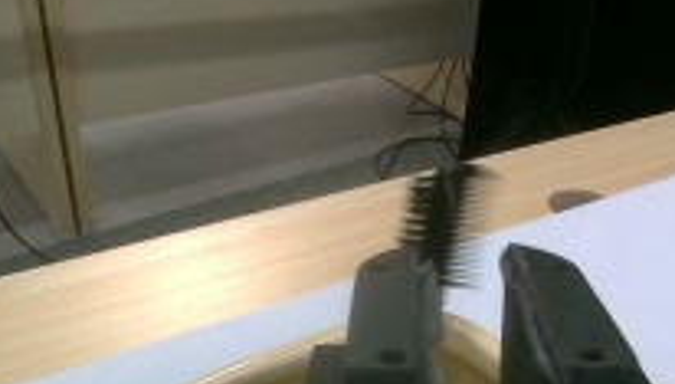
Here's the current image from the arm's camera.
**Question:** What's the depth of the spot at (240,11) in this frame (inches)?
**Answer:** 58.9 inches

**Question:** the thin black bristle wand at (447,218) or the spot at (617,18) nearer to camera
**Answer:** The thin black bristle wand at (447,218)

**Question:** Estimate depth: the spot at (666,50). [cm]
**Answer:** 124.2 centimetres

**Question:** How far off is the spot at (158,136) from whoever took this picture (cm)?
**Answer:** 162.6 centimetres

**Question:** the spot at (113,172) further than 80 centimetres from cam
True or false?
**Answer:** True

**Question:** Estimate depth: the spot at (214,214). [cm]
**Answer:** 160.7 centimetres

